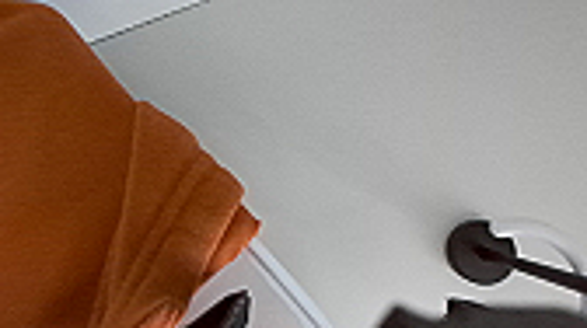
What's the 3D distance the orange garment at pixel column 89, row 176 to the dark rail fitting at pixel column 476, row 252 (inches)?

Around 10.4 in

The dark rail fitting at pixel column 476, row 252 is how far from the camera (inches)?

Around 9.4 in

depth of the orange garment at pixel column 89, row 176
(Unit: inches)

Around 6.1 in

Estimate the camera's range to the point at column 414, row 273. (Unit: inches)

Around 9.8 in

What distance is the point at column 165, row 141 from the camera at (inches)?

Around 5.9 in

I need to know: is the point at column 319, row 252 over 6.6 in from the camera? Yes or no?

Yes

what is distance of the point at column 508, row 284 to the camera
(Unit: inches)

Around 9.8 in

